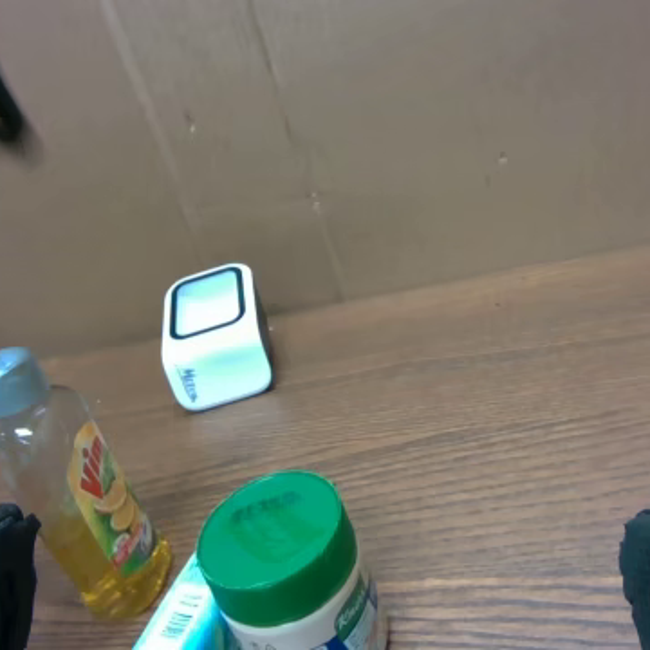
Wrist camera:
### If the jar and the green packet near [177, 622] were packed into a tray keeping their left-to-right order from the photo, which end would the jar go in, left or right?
right

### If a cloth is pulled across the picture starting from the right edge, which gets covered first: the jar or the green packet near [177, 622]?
the jar

